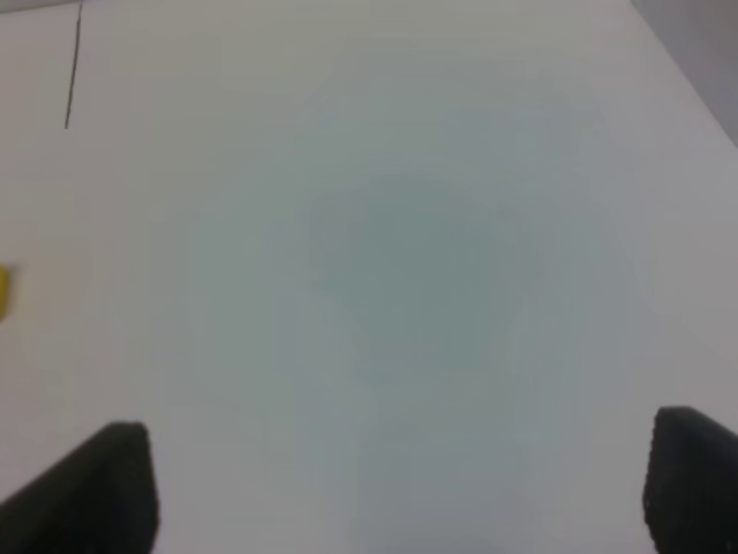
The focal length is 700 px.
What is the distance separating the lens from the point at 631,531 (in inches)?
13.45

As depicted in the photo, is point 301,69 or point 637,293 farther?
point 301,69

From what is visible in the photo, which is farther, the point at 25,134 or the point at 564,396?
the point at 25,134

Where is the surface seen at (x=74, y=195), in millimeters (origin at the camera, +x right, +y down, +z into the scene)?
(-210, -58, 500)

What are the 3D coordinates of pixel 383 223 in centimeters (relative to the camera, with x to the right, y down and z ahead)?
(0.8, -3.7, 47.5)

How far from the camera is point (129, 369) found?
0.408m

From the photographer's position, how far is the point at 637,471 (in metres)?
0.361

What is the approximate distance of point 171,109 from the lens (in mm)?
558

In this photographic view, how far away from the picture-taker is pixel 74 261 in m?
0.461

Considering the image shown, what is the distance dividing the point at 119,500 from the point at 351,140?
0.450 metres

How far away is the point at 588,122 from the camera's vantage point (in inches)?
21.03

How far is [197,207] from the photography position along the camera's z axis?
48.9 cm

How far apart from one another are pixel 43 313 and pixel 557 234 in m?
0.329

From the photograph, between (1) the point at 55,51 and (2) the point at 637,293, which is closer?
(2) the point at 637,293

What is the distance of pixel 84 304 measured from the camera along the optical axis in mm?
439

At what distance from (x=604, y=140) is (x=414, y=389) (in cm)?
25.5

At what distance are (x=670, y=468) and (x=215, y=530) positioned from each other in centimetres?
28.2

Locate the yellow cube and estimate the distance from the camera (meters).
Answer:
(6, 287), 0.449 meters
